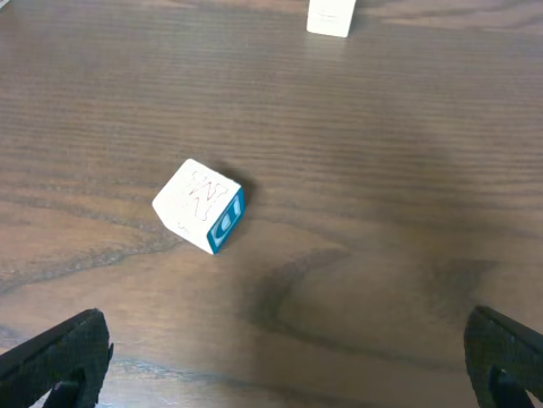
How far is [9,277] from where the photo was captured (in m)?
0.179

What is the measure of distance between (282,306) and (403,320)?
0.188 feet

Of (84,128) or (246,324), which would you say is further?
(84,128)

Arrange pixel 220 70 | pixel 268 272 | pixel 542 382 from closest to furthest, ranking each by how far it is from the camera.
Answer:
pixel 542 382 → pixel 268 272 → pixel 220 70

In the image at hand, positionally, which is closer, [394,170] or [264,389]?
[264,389]

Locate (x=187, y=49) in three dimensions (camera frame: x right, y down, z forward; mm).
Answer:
(-57, -104, 248)

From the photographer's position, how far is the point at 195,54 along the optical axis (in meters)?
0.246

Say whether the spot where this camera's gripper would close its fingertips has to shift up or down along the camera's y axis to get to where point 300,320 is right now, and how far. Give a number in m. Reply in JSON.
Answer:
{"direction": "down", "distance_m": 0.020}

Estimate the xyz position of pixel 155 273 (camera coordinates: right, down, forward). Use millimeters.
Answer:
(-56, 34, 180)

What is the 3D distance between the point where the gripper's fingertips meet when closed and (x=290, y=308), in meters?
0.080

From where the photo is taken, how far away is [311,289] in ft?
0.581

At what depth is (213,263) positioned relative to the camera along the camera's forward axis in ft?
0.600

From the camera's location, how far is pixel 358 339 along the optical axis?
16.7cm

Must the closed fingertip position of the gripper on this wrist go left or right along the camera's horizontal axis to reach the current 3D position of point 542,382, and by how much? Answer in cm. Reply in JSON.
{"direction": "right", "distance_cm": 4.7}

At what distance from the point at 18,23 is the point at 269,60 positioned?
17.8 centimetres

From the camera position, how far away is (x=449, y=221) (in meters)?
0.193

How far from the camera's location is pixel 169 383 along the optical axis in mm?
159

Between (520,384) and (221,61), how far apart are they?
23.1 cm

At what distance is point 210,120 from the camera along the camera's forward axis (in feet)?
0.727

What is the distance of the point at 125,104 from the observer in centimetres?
22.6

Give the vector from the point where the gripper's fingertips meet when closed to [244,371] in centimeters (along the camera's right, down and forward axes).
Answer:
(-1.4, 3.9, 6.7)

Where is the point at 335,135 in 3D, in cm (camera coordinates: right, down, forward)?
(3.8, -4.1, 21.7)

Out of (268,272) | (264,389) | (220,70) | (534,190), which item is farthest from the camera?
(220,70)

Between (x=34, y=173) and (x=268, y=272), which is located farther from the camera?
(x=34, y=173)

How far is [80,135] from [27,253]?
0.238 feet

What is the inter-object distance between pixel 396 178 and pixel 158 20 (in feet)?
0.646

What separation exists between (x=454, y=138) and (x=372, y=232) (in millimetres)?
83
